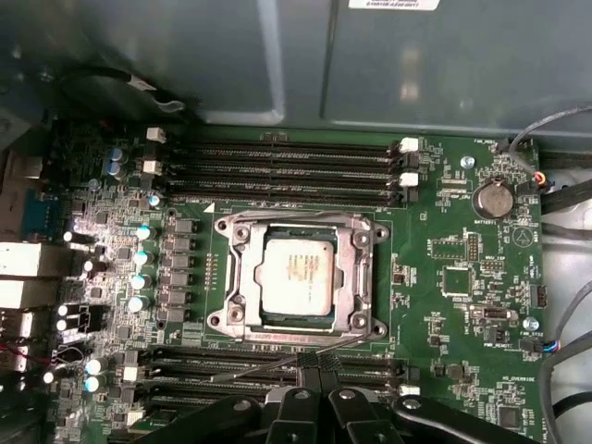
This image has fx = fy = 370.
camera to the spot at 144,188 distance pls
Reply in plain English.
Measured from the camera, the spot at 144,188 is 207 mm away.
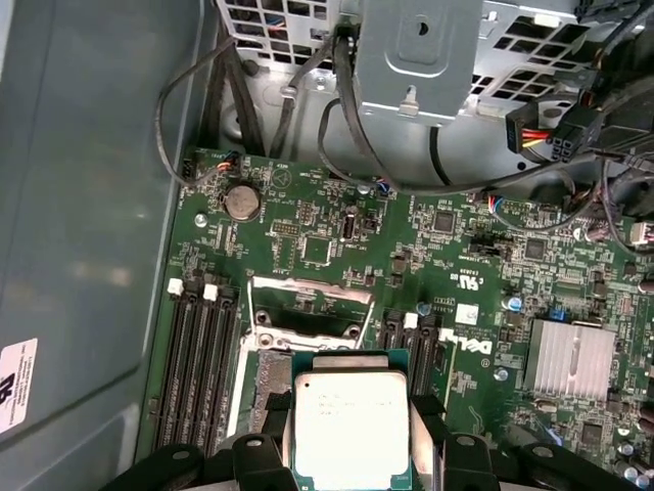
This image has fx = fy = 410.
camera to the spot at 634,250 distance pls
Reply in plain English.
Measured from the camera, the spot at 634,250 is 247 mm away.
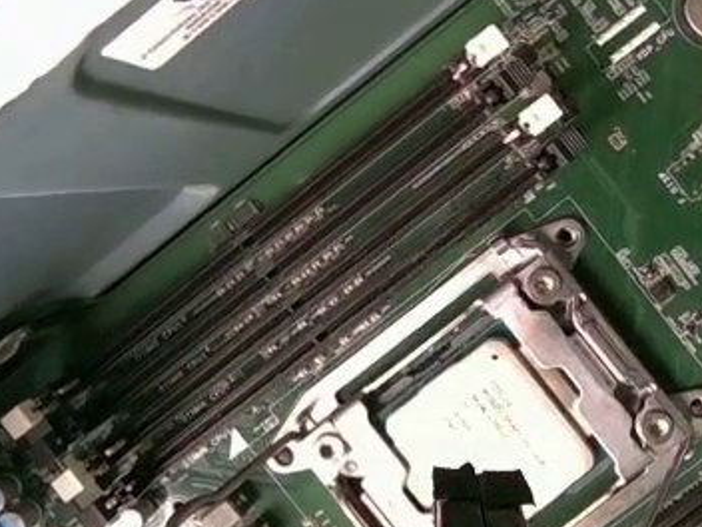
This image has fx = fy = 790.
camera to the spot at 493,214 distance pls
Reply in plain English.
Measured from the camera, the spot at 493,214 is 197 mm away.
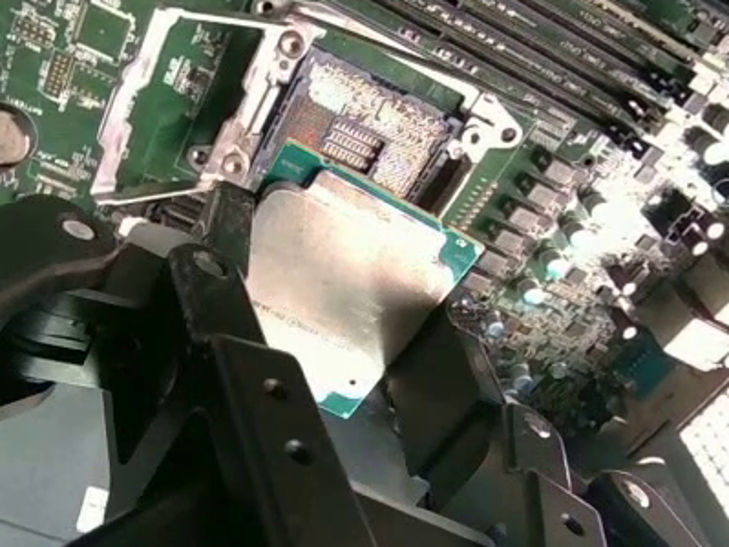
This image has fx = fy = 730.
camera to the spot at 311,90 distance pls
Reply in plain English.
Measured from the camera, the spot at 311,90 is 247 mm away.
